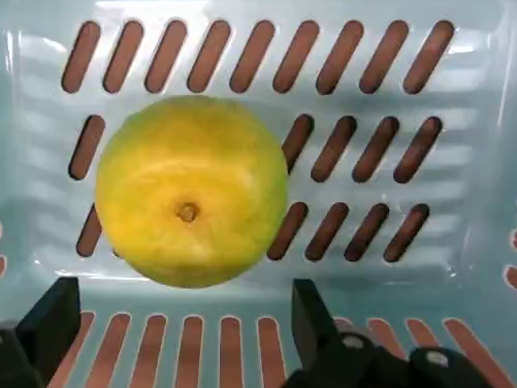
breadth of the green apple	77 millimeters
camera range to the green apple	146 millimeters
